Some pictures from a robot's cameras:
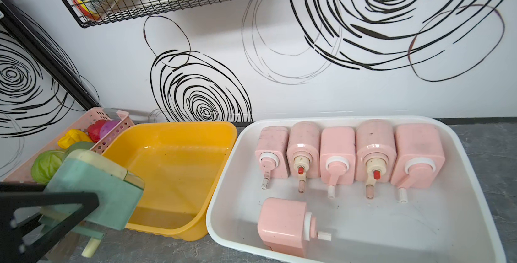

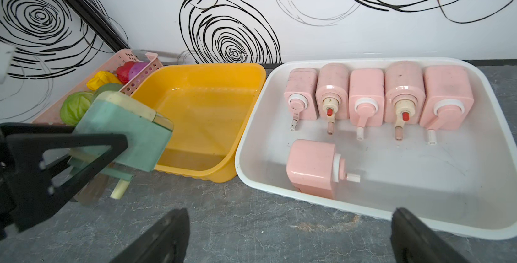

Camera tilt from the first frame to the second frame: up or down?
Down.

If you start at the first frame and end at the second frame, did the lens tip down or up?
Down.

